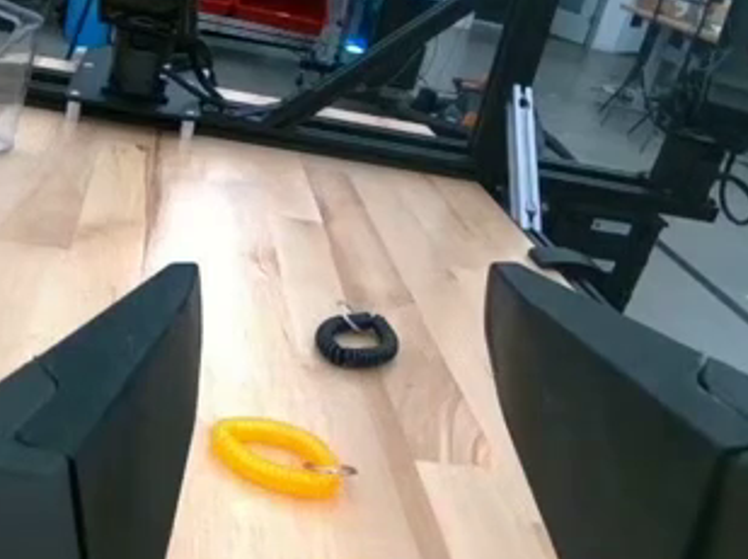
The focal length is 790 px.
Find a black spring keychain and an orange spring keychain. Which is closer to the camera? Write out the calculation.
Black spring keychain: at (349, 356), depth ≈ 44.6 cm
Orange spring keychain: at (311, 482), depth ≈ 34.5 cm
Depths: 34.5 < 44.6
Closer: orange spring keychain
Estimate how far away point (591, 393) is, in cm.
7.7
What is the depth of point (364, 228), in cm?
64.1
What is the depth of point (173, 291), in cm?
9.5
